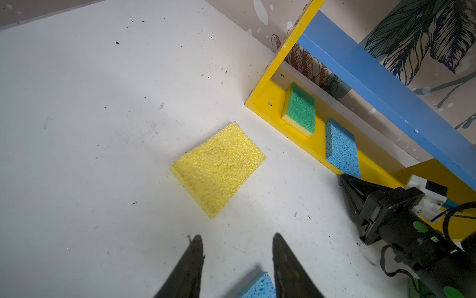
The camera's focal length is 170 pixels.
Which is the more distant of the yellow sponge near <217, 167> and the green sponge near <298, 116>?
The green sponge.
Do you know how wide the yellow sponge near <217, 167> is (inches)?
2.9 in.
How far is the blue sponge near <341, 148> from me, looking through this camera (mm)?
359 mm.
